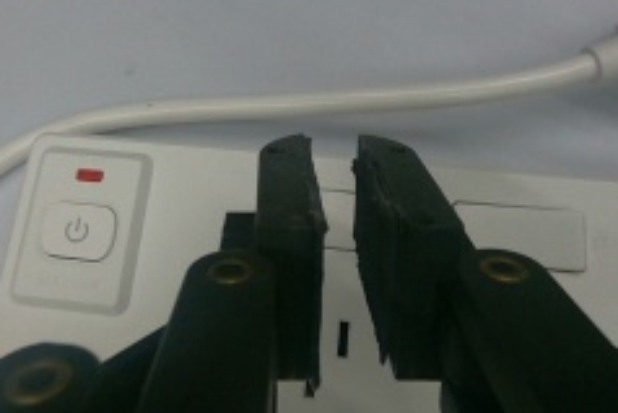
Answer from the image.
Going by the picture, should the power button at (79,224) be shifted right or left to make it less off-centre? Right.
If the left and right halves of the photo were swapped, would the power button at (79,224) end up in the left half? No.
